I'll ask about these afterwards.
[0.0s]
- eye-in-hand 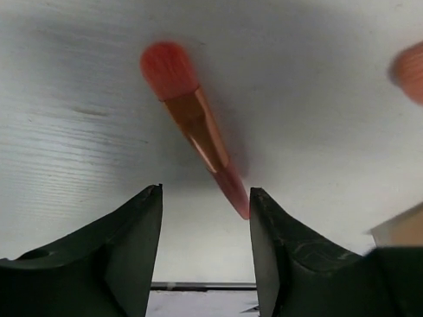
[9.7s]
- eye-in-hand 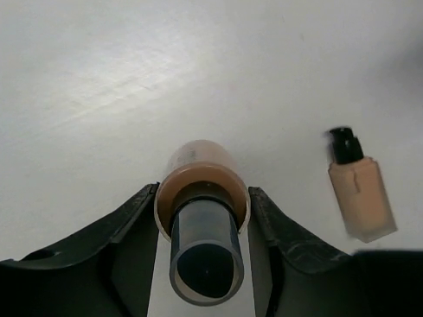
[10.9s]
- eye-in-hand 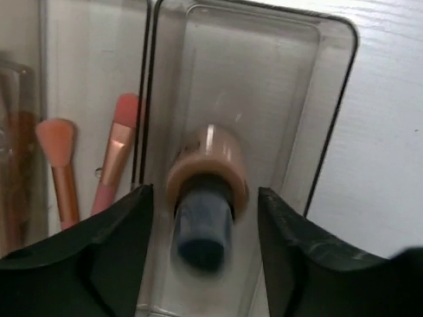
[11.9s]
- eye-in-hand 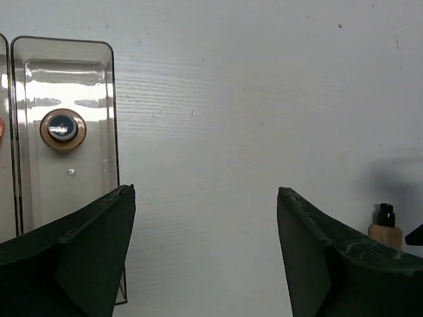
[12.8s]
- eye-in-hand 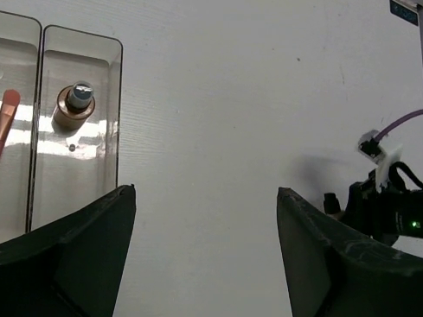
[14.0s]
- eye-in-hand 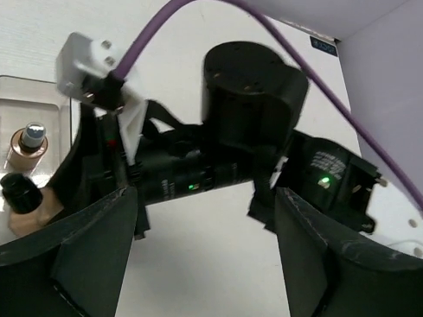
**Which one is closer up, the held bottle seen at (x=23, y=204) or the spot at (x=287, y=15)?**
the held bottle seen at (x=23, y=204)

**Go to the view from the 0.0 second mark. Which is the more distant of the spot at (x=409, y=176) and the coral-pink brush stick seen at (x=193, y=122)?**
the spot at (x=409, y=176)

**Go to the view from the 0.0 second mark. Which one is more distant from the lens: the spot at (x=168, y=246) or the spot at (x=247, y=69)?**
the spot at (x=168, y=246)

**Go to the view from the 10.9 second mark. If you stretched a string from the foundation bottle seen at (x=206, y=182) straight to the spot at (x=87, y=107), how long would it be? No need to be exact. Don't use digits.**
eleven centimetres

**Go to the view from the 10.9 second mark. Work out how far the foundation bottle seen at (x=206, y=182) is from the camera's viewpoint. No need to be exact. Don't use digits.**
thirteen centimetres

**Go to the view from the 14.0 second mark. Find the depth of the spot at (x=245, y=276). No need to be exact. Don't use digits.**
fifty-five centimetres

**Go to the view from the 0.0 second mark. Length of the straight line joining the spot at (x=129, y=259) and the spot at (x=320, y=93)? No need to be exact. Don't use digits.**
eight centimetres

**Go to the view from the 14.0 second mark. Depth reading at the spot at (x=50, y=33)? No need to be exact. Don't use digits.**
forty-seven centimetres

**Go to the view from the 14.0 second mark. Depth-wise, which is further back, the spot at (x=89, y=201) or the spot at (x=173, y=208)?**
the spot at (x=173, y=208)

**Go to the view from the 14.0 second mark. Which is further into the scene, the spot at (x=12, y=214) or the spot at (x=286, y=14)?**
the spot at (x=286, y=14)

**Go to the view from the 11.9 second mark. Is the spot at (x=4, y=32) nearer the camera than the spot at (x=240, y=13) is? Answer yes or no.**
yes

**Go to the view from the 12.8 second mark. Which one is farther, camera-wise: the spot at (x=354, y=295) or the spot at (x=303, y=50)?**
the spot at (x=303, y=50)

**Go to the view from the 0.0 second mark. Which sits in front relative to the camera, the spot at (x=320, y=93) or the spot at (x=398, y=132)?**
the spot at (x=320, y=93)

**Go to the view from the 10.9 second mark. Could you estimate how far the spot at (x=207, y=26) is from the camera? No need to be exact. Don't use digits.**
eighteen centimetres

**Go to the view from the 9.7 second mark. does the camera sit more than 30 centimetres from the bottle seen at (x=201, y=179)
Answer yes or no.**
no

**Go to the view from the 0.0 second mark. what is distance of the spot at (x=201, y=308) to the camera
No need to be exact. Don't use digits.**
thirty-nine centimetres

